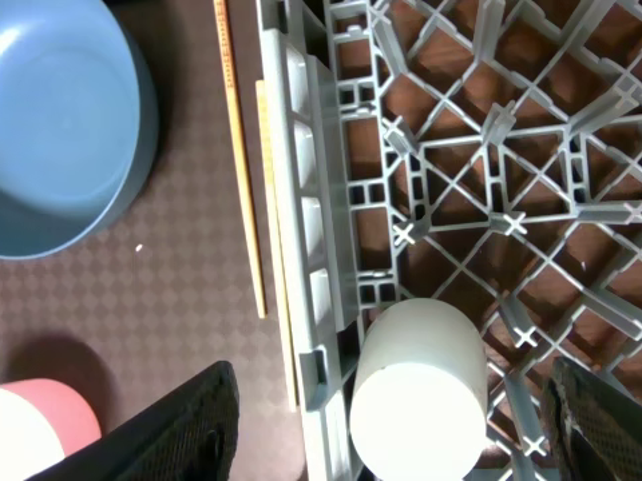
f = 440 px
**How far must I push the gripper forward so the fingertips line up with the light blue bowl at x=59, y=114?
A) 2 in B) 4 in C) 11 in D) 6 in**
C

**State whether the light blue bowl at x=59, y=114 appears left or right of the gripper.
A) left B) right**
A

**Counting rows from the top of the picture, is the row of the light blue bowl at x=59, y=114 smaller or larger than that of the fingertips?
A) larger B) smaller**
B

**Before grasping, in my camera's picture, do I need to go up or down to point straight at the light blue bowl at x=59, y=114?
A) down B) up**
B

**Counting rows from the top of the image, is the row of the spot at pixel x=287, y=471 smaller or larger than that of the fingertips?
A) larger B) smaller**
A

